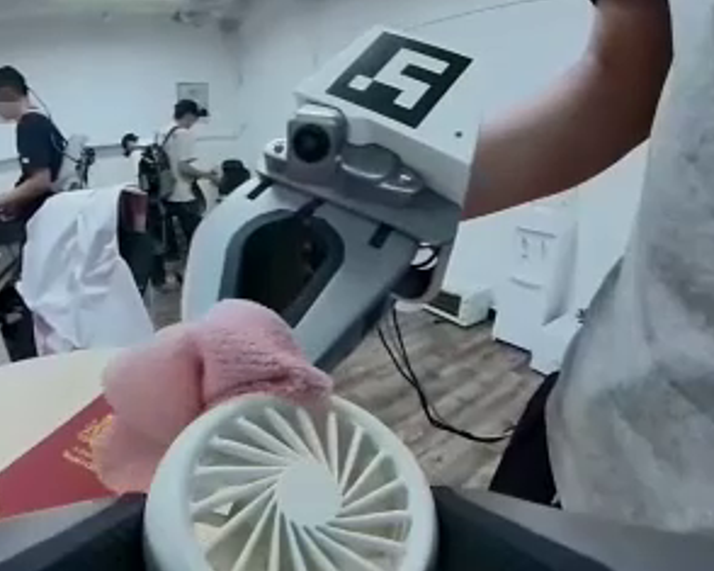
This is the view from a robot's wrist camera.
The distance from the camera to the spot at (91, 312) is 81.1 centimeters.
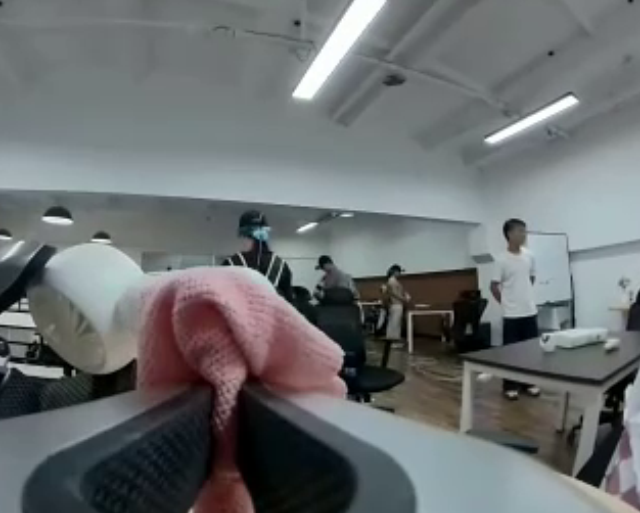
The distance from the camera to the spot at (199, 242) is 452.3 centimeters.
